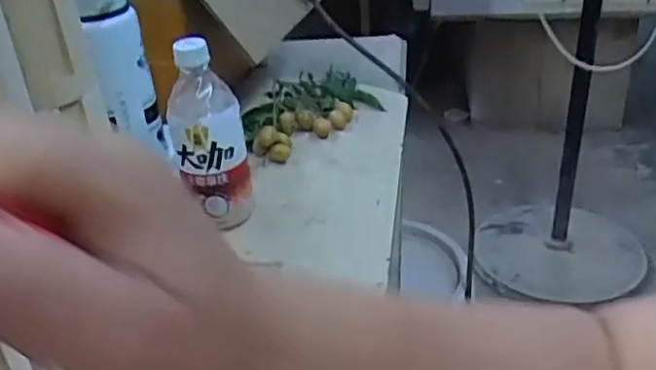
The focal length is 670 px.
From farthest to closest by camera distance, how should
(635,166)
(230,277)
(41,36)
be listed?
(635,166)
(41,36)
(230,277)

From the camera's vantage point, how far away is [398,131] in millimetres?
816

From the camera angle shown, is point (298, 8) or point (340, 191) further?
point (298, 8)

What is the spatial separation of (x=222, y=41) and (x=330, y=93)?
15.6 centimetres

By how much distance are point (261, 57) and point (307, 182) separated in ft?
1.190

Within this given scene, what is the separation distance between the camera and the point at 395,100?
0.880 m

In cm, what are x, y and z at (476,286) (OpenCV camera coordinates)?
(34.8, 23.9, 158.0)

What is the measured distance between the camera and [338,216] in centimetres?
68.6

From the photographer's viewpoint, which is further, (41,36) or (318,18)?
(318,18)

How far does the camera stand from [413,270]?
1110 millimetres

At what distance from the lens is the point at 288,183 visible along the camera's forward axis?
733 millimetres

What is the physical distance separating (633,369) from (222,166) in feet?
1.468

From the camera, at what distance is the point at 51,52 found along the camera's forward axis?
47.5 centimetres

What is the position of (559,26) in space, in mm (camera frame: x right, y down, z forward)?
(688, -471, 2006)

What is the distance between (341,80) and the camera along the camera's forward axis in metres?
0.905

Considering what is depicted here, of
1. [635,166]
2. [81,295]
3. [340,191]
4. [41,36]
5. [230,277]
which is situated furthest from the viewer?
[635,166]

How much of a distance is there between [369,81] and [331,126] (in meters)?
0.114

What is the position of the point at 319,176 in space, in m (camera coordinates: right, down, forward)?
(-0.009, -0.009, 0.747)

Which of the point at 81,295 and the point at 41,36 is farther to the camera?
the point at 41,36

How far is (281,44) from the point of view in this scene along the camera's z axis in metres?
1.004

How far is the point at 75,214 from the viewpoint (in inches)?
5.71

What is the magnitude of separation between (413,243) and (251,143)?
414 mm

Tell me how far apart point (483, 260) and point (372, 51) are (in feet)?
2.738
